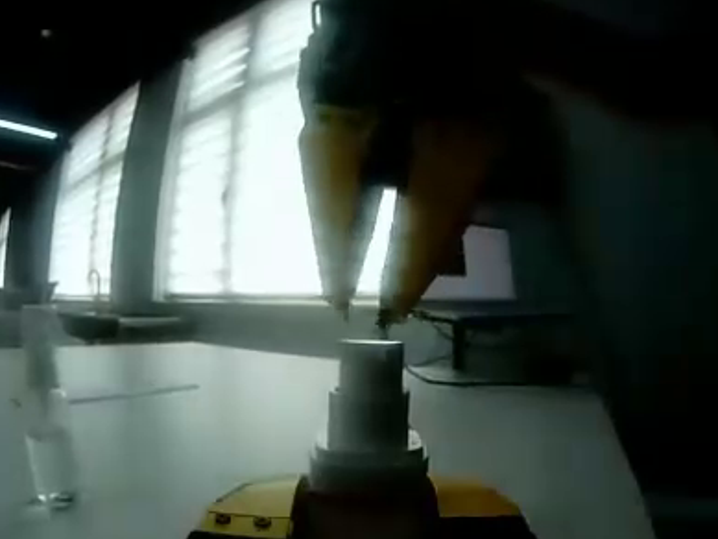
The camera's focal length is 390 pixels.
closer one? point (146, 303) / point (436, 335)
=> point (436, 335)
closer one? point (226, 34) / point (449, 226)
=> point (449, 226)
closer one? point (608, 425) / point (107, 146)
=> point (608, 425)
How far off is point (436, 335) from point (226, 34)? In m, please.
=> about 2.34 meters
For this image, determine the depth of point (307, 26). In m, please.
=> about 1.82 meters
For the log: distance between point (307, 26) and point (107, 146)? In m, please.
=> about 2.13 meters
